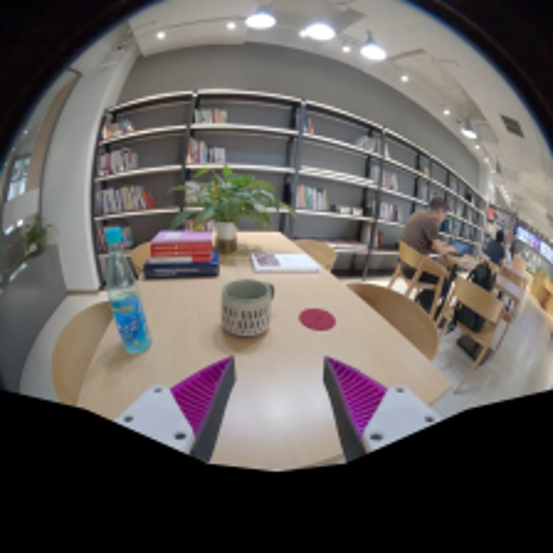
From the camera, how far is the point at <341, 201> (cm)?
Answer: 252 centimeters
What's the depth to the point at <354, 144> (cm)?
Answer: 216 centimeters
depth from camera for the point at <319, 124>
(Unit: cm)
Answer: 204 centimeters
